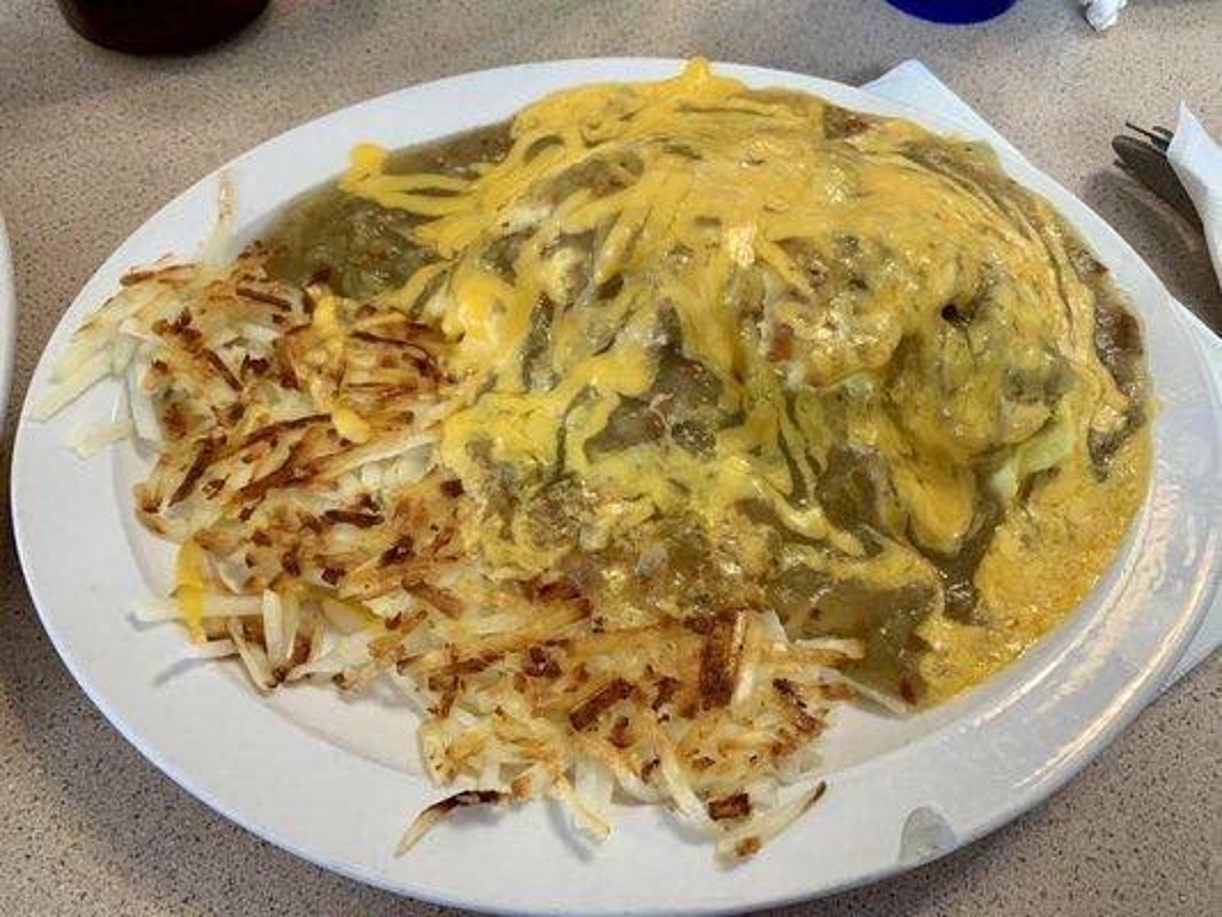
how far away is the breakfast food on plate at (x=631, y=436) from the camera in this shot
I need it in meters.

0.494

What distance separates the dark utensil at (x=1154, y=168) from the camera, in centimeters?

60.0

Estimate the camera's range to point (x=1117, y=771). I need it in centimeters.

48.3

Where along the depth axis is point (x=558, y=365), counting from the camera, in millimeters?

506

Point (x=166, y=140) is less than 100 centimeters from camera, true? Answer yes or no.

yes

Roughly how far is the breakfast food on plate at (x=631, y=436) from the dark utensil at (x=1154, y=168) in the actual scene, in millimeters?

210

